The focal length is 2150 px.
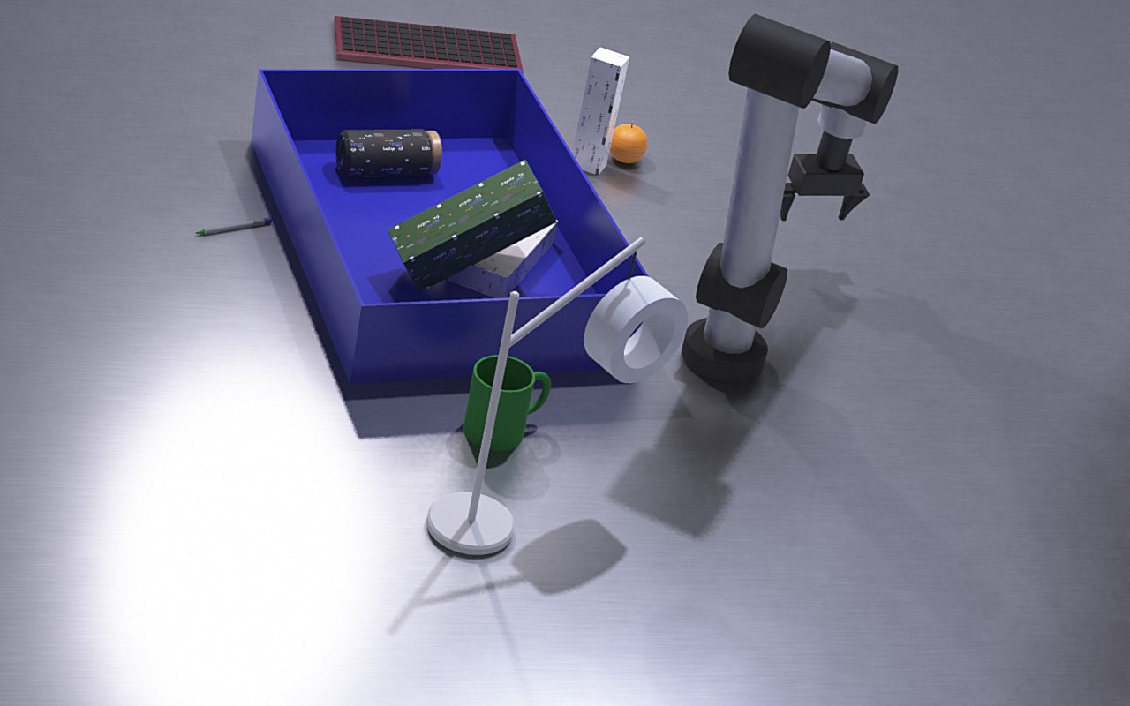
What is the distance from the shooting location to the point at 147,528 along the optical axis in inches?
95.23

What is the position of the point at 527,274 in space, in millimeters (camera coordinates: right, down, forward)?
(-52, -110, 2986)

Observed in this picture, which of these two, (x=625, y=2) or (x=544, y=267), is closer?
(x=544, y=267)

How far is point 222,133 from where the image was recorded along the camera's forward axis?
10.367 feet

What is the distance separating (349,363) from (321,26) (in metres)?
0.965

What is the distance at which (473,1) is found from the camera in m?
3.669

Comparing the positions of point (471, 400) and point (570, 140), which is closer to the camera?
point (471, 400)

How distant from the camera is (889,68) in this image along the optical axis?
2.898m

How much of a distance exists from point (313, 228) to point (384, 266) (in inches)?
5.46

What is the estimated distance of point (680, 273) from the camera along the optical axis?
3064 millimetres

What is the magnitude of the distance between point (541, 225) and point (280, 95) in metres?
0.491

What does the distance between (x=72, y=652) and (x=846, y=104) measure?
1277 millimetres

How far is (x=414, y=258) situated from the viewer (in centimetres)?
284.4

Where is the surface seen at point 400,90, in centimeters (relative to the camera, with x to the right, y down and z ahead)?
(-24.4, -38.9, 318.1)

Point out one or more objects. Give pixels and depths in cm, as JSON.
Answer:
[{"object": "mug", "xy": [508, 403], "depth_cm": 260.7}, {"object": "box", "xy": [599, 109], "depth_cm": 319.5}]

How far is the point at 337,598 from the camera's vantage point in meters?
2.378

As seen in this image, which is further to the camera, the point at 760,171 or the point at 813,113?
the point at 813,113

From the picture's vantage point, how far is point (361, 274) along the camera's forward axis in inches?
114.63
